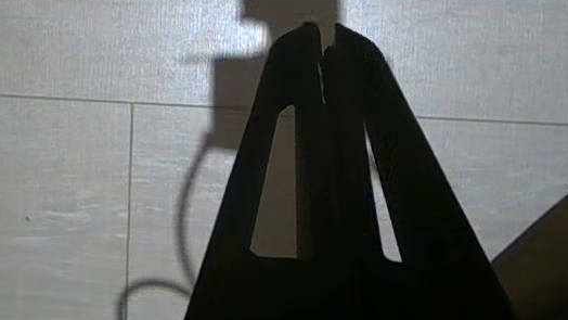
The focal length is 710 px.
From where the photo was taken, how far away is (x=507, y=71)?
552mm

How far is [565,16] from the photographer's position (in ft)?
1.786

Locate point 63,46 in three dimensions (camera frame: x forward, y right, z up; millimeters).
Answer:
(545, -174, 90)

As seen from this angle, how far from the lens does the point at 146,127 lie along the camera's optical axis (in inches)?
21.96

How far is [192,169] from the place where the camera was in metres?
0.566

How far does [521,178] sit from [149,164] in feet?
0.971

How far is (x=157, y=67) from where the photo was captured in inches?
21.59

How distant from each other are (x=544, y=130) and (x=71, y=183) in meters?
0.379

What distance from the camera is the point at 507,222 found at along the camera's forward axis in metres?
0.576

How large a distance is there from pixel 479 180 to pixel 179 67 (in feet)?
0.832

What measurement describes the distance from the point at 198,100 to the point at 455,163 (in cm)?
20.9

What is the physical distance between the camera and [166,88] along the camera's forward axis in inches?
21.73

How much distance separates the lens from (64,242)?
0.577 m

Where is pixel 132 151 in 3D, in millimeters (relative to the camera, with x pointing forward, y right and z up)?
(562, -121, 8)

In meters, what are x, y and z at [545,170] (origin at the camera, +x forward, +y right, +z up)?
(0.568, 0.207, -0.007)

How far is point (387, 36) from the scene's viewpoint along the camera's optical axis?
548 millimetres
